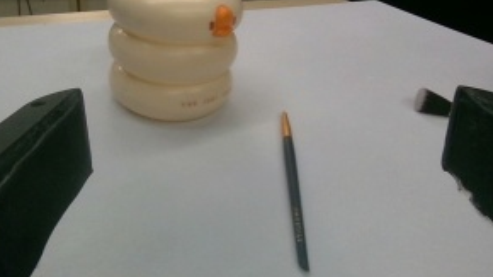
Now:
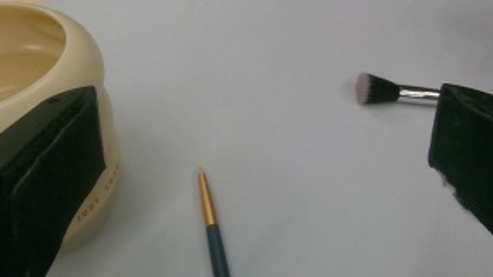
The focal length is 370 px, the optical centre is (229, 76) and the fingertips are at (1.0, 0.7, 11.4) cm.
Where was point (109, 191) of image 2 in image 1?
[221, 99]
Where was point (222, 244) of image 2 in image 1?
[293, 150]
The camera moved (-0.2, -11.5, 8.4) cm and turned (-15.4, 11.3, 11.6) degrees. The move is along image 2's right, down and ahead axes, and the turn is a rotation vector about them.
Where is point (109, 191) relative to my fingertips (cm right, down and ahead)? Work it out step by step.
Match in image 1: (221, 99)
Lens distortion: small
Without the rotation = (221, 99) rotated by (15.4, -11.3, -11.6) degrees = (141, 7)
Disparity in y = 7 − 191 = -184 px
Pixels from centre = 7 − 76 = -69 px
Depth = (focal length × move down − pixels from centre × move ahead) ÷ disparity = (370 × (-11.5) − (-69) × 8.4) ÷ (-184) = (-4255 − (-579.6)) ÷ (-184) = -3675.4 ÷ (-184) = 20.0 cm
Right of the camera = (x − centre x) × depth ÷ focal length = (109 − 229) × 20.0 ÷ 370 = -6.5 cm
Down from the camera = (y − centre y) × depth ÷ focal length = (191 − 76) × 20.0 ÷ 370 = 6.2 cm
From the fingertips = (right, down, depth) − fingertips = (-6.5, 6.2, 20.0) − (1.0, 0.7, 11.4) = (-7.5, 5.5, 8.6) cm
Would the fingertips close on that exact spot? no
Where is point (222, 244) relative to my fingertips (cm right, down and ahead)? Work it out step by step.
Match in image 1: (293, 150)
Lens distortion: small
Without the rotation = (293, 150) rotated by (15.4, -11.3, -11.6) degrees = (222, 43)
Disparity in y = 43 − 244 = -201 px
Pixels from centre = 43 − 76 = -33 px
Depth = (focal length × move down − pixels from centre × move ahead) ÷ disparity = (370 × (-11.5) − (-33) × 8.4) ÷ (-201) = (-4255 − (-277.2)) ÷ (-201) = -3977.8 ÷ (-201) = 19.8 cm
Right of the camera = (x − centre x) × depth ÷ focal length = (222 − 229) × 19.8 ÷ 370 = -0.4 cm
Down from the camera = (y − centre y) × depth ÷ focal length = (244 − 76) × 19.8 ÷ 370 = 9.0 cm
From the fingertips = (right, down, depth) − fingertips = (-0.4, 9.0, 19.8) − (1.0, 0.7, 11.4) = (-1.4, 8.3, 8.4) cm
Would the fingertips close on that exact spot? no
